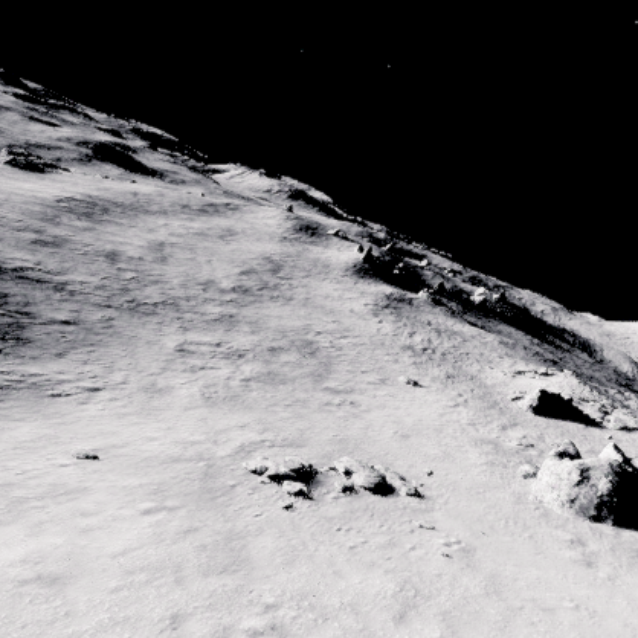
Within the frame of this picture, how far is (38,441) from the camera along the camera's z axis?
17.7 meters

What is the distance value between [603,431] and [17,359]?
4156cm

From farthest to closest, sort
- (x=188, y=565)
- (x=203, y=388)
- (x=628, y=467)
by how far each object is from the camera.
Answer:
(x=203, y=388) > (x=628, y=467) > (x=188, y=565)

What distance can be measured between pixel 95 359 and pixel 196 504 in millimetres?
16984

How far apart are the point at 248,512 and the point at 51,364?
16.8 metres

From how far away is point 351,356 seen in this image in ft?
160

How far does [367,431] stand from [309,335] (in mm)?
25455

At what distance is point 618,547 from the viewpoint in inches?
685

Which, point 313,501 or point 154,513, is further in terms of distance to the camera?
point 313,501

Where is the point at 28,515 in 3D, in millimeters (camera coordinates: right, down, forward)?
(-8245, 5577, 12887)

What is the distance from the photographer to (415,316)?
75.5m

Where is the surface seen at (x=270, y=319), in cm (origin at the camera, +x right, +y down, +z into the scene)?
(-544, 26, 5344)

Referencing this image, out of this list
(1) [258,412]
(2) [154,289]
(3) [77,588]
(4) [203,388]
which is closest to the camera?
(3) [77,588]

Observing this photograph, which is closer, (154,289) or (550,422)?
(550,422)

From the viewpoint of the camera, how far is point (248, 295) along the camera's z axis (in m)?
59.6

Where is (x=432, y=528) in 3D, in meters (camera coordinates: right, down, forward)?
(3.77, 7.10, 16.39)

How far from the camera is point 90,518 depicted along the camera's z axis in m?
13.3

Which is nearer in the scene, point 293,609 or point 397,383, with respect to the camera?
point 293,609

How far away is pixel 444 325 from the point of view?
247 feet

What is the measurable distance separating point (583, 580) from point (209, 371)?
968 inches

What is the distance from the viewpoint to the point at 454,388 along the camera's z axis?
45.2 m

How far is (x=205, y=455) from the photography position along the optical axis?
19691mm

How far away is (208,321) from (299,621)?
37.6 meters
